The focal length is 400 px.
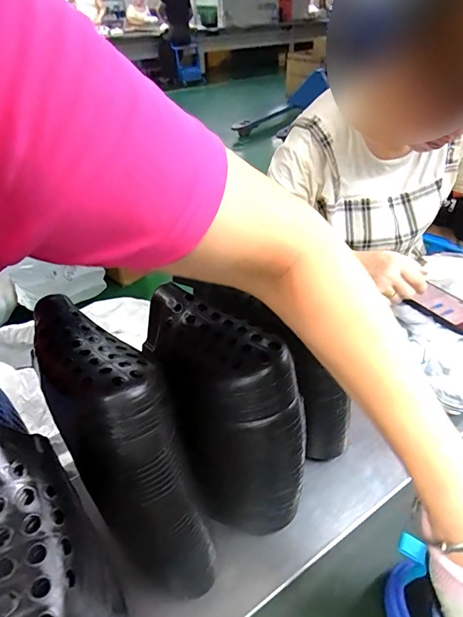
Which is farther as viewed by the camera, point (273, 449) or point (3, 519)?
point (273, 449)

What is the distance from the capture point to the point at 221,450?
1.230ft

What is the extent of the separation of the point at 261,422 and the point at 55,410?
0.176m

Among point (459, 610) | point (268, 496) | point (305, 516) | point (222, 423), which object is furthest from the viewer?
point (305, 516)

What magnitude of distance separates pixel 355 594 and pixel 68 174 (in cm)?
47.6

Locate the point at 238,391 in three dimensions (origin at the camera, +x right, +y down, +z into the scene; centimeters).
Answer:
(0.6, 7.0, 33.3)

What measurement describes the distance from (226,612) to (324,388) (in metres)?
0.241

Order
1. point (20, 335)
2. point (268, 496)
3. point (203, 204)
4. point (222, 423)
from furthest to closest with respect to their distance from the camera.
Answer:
point (20, 335) > point (268, 496) > point (222, 423) > point (203, 204)

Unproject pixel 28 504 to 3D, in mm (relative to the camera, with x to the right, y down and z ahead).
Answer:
(-116, 112, 227)

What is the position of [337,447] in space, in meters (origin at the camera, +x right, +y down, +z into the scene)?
(0.132, 0.172, 0.492)

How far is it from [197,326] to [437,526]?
239 millimetres

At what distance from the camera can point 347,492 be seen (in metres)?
0.476

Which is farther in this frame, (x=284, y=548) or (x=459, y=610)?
(x=284, y=548)

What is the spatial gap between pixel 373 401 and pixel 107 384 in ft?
0.604

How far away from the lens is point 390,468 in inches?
19.50

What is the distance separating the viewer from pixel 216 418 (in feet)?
1.164

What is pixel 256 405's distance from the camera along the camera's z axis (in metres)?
0.340

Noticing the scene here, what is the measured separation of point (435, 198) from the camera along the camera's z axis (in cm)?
72.7

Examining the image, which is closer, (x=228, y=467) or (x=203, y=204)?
(x=203, y=204)

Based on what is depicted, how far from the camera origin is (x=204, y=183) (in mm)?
207

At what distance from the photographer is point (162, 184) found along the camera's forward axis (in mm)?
193

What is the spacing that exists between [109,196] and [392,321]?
0.629ft

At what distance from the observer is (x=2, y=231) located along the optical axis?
0.191m
